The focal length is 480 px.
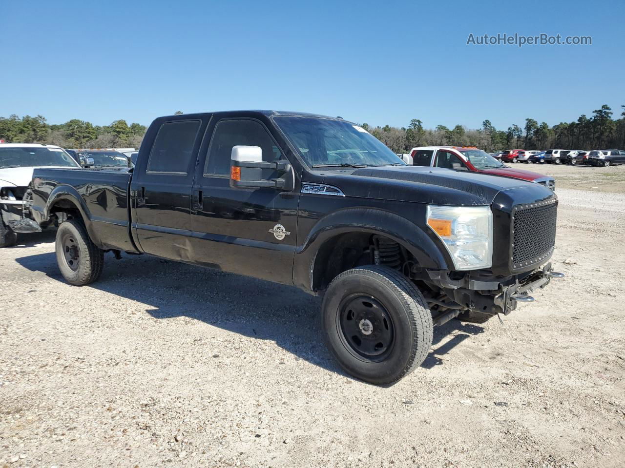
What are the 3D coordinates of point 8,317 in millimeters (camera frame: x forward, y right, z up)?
(4945, -3142, -866)

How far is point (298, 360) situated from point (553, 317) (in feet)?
9.20

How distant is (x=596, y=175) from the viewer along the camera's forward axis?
32.3 metres

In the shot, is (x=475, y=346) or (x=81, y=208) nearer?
(x=475, y=346)

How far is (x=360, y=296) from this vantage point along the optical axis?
11.8ft

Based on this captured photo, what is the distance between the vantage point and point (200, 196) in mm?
4531

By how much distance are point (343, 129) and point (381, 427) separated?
9.48 feet

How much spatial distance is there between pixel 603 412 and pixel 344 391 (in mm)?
1724

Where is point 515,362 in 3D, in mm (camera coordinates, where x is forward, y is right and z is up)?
(3945, 1673, -1065)

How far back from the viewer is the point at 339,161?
168 inches

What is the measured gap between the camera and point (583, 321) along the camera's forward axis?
4.83 meters

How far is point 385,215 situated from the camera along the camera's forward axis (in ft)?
11.1

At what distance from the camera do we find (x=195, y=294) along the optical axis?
5781 mm

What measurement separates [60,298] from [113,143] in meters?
54.8

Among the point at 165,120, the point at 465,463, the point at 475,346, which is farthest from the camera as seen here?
the point at 165,120

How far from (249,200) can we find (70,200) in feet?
10.0

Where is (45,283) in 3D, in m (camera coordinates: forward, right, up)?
(6.24, -3.49, -0.65)

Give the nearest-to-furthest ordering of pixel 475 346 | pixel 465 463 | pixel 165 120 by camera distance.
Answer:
pixel 465 463 → pixel 475 346 → pixel 165 120

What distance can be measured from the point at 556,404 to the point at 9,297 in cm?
577

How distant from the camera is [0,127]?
50.5 metres

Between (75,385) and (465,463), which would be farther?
(75,385)

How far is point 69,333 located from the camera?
4.54 m

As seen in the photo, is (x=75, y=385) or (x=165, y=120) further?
(x=165, y=120)
